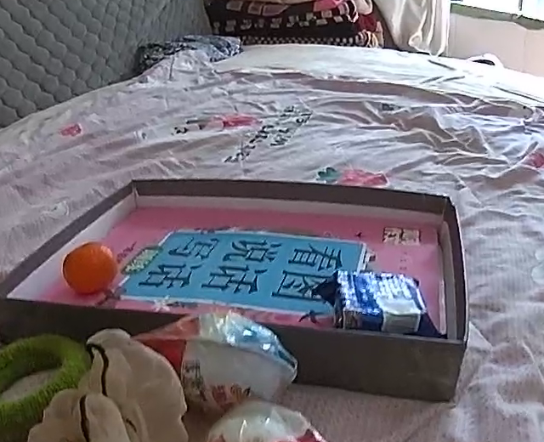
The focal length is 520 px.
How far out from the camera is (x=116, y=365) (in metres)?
0.20

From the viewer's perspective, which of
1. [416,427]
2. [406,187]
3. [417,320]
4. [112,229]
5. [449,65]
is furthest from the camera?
[449,65]

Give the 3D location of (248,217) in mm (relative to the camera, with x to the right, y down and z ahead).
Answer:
(-21, -4, 473)

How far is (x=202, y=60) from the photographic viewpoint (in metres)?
1.22

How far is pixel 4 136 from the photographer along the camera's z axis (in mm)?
851

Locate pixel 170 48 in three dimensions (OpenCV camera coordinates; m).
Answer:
(-0.293, -0.529, 1.485)

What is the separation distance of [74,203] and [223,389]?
0.36 metres

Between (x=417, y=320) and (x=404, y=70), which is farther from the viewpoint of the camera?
(x=404, y=70)

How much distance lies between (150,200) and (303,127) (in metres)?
0.29

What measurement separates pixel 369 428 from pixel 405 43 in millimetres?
2581

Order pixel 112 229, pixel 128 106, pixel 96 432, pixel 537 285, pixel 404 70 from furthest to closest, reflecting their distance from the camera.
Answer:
pixel 404 70 > pixel 128 106 > pixel 112 229 > pixel 537 285 > pixel 96 432

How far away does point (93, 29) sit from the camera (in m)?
1.28

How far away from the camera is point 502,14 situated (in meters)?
2.55

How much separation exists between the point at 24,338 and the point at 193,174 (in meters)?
0.32

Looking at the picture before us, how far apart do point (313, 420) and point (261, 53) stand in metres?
1.52

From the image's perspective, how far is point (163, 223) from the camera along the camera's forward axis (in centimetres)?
47.5

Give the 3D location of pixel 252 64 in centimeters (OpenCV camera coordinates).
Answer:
(-5.5, -44.6, 142.5)

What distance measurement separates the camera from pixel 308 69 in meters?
1.31

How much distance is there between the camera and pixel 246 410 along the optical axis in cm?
19.4

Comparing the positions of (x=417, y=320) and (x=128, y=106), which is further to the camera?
(x=128, y=106)

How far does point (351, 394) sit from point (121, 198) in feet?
1.05

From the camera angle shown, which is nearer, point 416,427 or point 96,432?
point 96,432

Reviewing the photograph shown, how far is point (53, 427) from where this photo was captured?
0.657 ft
